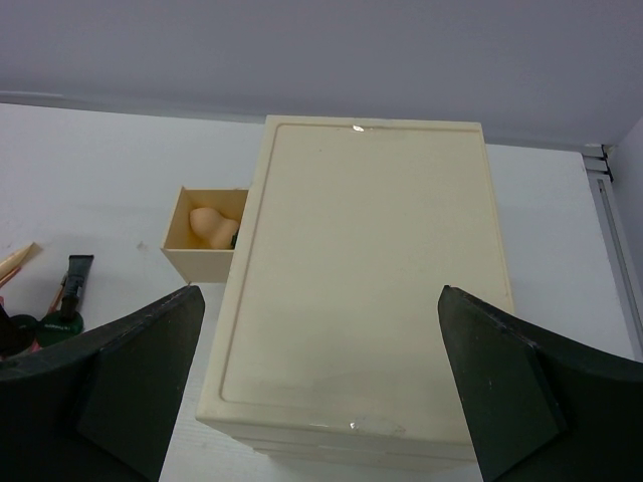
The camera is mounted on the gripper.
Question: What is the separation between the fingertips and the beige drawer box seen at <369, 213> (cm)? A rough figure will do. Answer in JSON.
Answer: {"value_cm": 13}

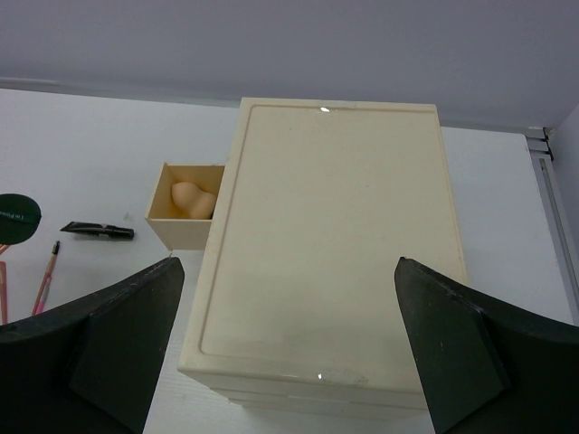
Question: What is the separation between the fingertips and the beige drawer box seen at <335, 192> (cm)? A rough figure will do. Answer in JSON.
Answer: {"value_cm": 12}

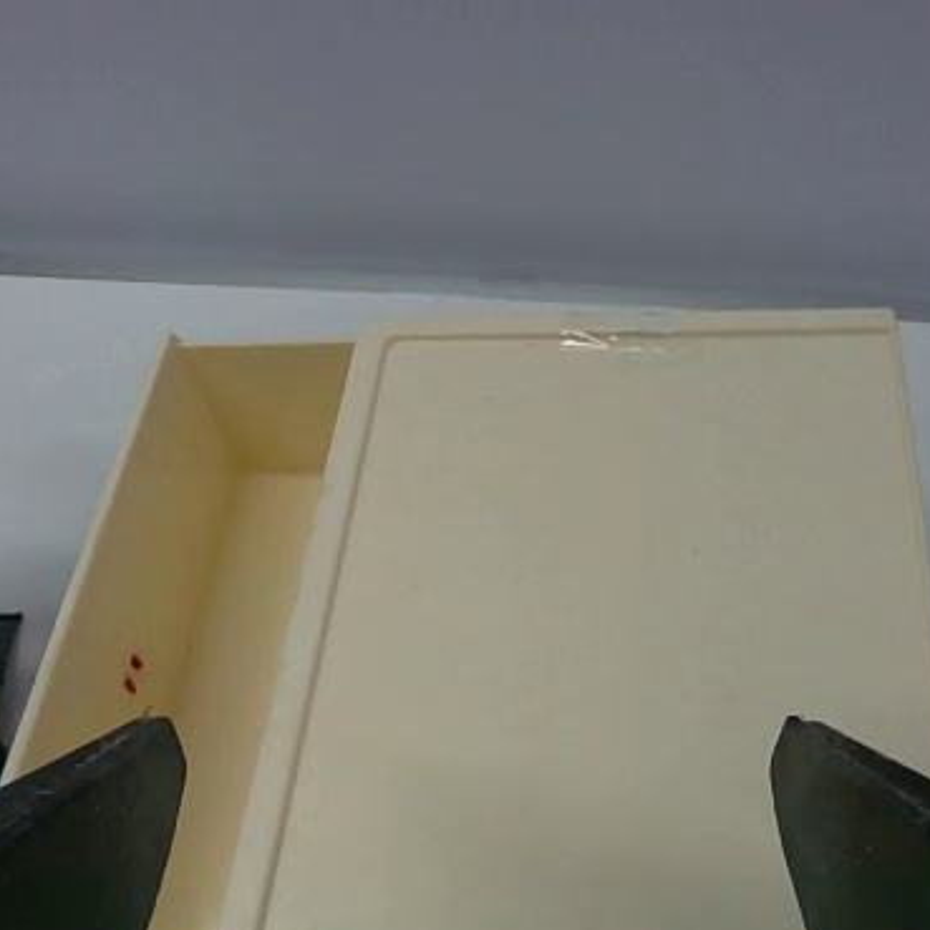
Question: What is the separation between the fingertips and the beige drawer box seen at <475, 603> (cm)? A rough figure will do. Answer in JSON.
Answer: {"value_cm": 12}

